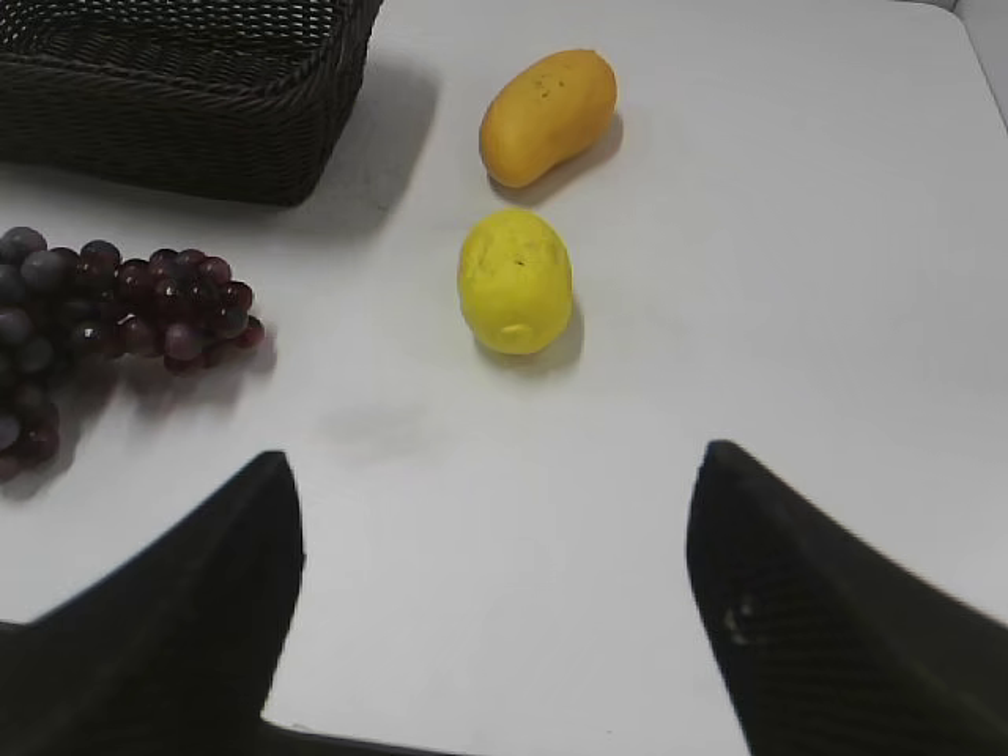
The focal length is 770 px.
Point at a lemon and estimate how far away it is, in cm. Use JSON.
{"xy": [515, 282], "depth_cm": 36.9}
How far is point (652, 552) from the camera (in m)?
0.349
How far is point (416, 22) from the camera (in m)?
0.613
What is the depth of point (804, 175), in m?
0.487
